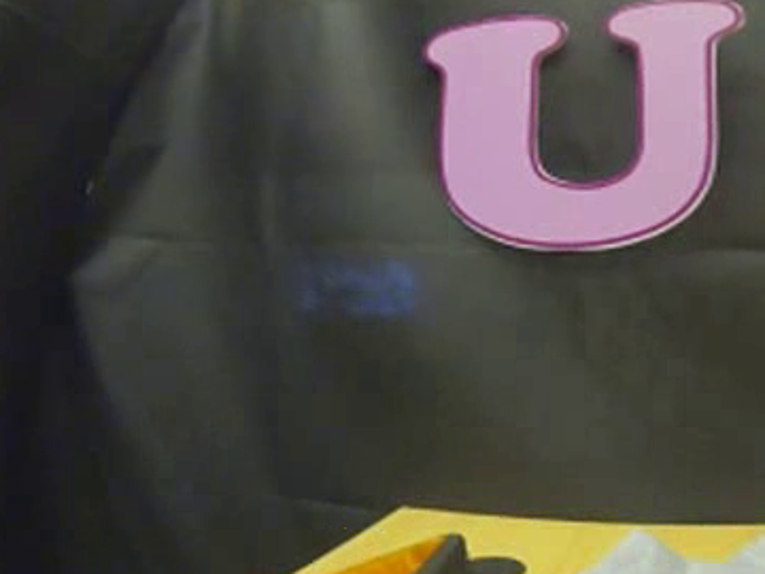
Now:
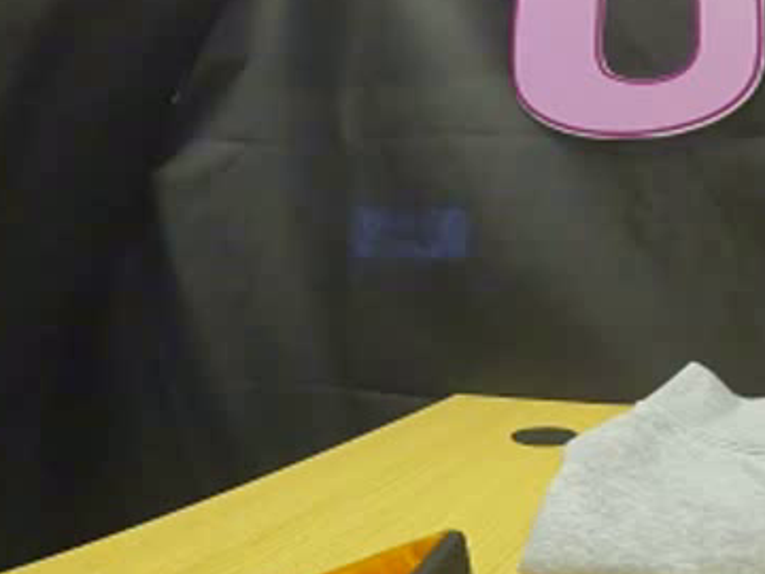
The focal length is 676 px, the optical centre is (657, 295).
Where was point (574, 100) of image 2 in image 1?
[509, 206]
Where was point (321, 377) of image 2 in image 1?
[259, 493]
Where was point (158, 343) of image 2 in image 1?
[93, 451]
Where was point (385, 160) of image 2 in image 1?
[310, 265]
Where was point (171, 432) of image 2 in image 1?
[114, 540]
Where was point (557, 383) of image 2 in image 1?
[507, 502]
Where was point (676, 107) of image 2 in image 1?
[620, 216]
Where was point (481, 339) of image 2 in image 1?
[419, 457]
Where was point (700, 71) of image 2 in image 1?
[644, 173]
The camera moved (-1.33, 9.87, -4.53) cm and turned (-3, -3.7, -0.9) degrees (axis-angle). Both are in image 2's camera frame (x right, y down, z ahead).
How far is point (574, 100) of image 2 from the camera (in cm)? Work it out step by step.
In image 1: (509, 206)
Lens distortion: too large to triangulate
Depth ≈ 71.8 cm
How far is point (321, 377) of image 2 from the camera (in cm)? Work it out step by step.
In image 1: (259, 493)
Lens distortion: too large to triangulate
Depth ≈ 70.8 cm
